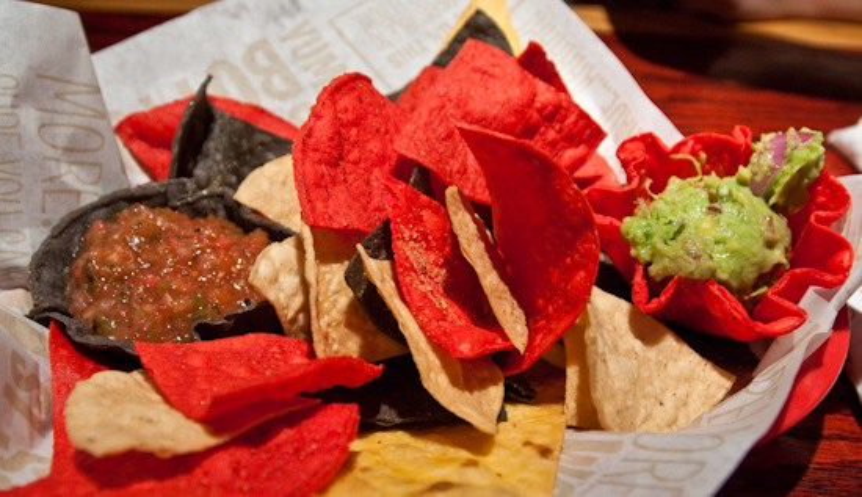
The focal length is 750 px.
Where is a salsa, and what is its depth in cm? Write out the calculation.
Location: (162, 273)
Edge pixels: (68, 289), (268, 242)
Apparent size = sqrt((268 - 68)^2 + (289 - 242)^2) = 205 px
Physical size ≈ 7.0 cm
Distance from the camera = focal length * physical size / apparent size = 750 * 7.0 / 205 = 25.6 cm
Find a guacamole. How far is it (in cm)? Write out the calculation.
Location: (709, 234)
Edge pixels: (622, 220), (789, 248)
Apparent size = sqrt((789 - 622)^2 + (248 - 220)^2) = 169 px
Physical size ≈ 5.4 cm
Distance from the camera = focal length * physical size / apparent size = 750 * 5.4 / 169 = 24.0 cm
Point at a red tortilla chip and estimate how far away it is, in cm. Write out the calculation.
Location: (206, 471)
Edge pixels: (55, 442), (344, 458)
Apparent size = sqrt((344 - 55)^2 + (458 - 442)^2) = 289 px
Physical size ≈ 7.7 cm
Distance from the camera = focal length * physical size / apparent size = 750 * 7.7 / 289 = 20.0 cm
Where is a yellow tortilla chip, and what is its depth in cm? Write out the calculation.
Location: (137, 417)
Edge pixels: (65, 408), (315, 402)
Apparent size = sqrt((315 - 65)^2 + (408 - 402)^2) = 250 px
Physical size ≈ 6.5 cm
Distance from the camera = focal length * physical size / apparent size = 750 * 6.5 / 250 = 19.5 cm
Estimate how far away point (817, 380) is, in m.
0.24
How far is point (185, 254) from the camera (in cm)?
25.7
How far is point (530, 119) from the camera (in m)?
0.28
